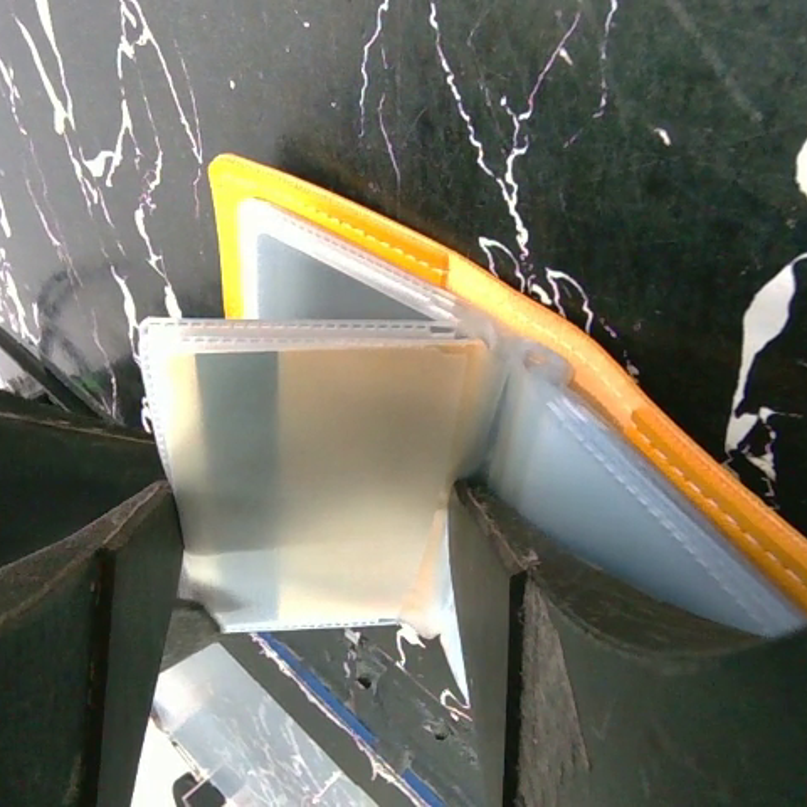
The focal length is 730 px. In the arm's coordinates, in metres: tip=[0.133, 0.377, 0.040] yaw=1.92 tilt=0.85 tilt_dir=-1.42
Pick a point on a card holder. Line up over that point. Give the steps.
Card holder: pixel (631, 421)
Going straight down, the gripper lands at: (314, 497)
Gap right in the image ~ 0.050 m
Gap up in the image ~ 0.044 m
Image right, in the arm's axes = (cos(yaw), sin(yaw)) = (cos(1.92), sin(1.92)) = (-0.342, 0.940)
Image up, in the arm's axes = (-sin(yaw), cos(yaw)) = (-0.940, -0.342)
Move = gap right * image right + gap up * image up = 0.050 * (-0.342, 0.940) + 0.044 * (-0.940, -0.342) = (-0.058, 0.032) m
New position = tip + move = (0.133, 0.377) + (-0.058, 0.032) = (0.075, 0.409) m
Length of the move = sqrt((-0.058)**2 + 0.032**2) = 0.066 m
Already lined up (within 0.02 m)? 0.066 >= 0.02, so no
